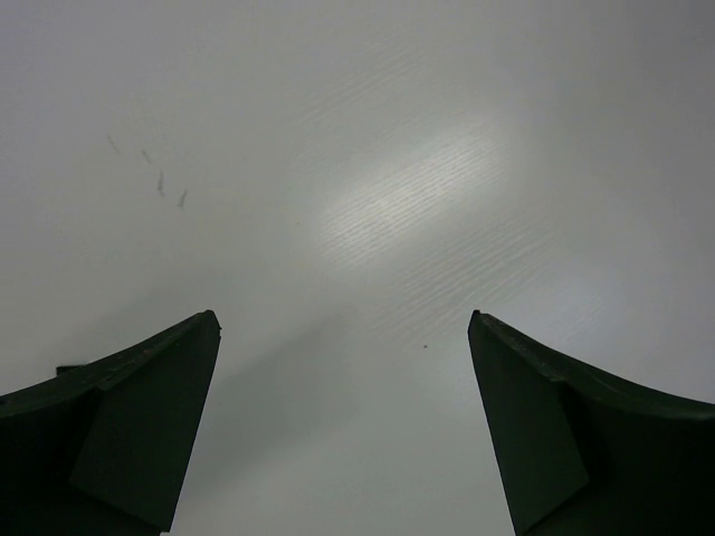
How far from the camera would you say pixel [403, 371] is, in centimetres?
32 cm

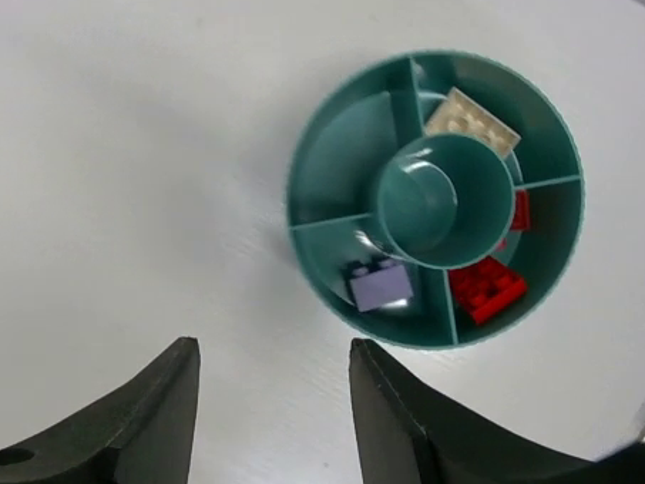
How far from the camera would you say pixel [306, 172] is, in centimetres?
35 cm

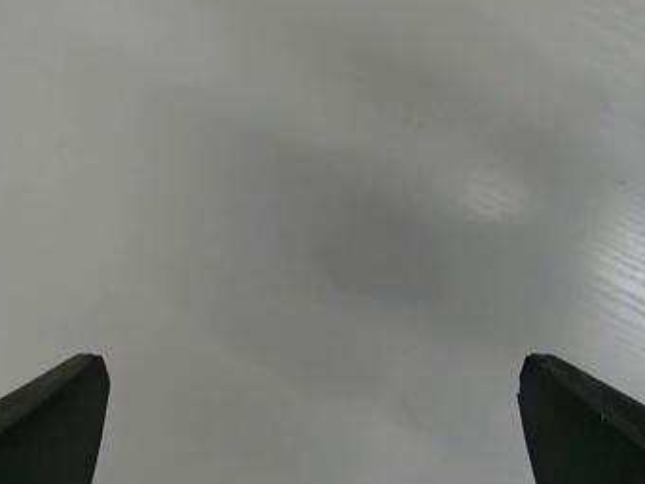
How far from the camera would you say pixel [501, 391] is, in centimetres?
31 cm

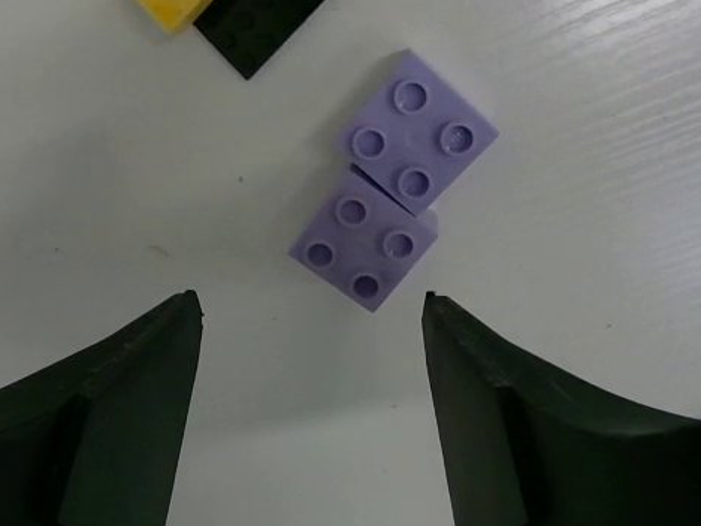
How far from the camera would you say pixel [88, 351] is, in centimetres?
10 cm

